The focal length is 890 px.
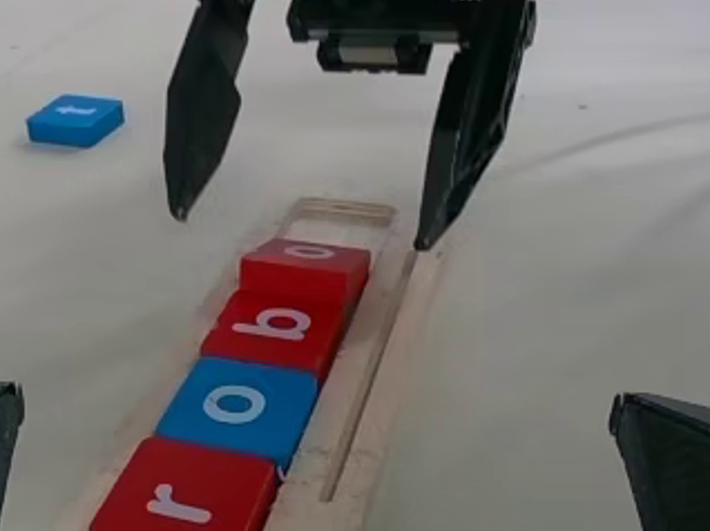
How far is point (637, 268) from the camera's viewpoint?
0.296 m

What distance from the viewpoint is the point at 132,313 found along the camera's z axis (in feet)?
0.871

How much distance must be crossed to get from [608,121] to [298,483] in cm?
25.8

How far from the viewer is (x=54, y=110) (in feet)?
1.249

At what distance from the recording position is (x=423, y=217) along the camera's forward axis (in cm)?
24.7

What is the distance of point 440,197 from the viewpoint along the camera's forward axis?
0.243 meters

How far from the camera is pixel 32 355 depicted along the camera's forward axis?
24.5 centimetres

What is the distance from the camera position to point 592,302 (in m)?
0.279

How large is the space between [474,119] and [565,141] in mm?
147

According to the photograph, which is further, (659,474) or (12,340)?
(12,340)

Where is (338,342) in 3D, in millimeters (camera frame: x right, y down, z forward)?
(-5, 21, 239)

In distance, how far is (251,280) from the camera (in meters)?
0.257

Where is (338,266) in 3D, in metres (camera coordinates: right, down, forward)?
(-0.005, 0.001, 0.255)

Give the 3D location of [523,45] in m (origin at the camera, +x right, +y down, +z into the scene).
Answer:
(0.046, -0.060, 0.258)

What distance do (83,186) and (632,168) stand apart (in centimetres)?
21.2

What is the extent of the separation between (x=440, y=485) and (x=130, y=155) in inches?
8.58

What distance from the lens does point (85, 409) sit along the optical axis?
22.7 cm

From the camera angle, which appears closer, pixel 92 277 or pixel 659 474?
pixel 659 474

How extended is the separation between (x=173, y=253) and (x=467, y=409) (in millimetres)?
118

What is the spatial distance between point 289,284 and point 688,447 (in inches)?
6.75
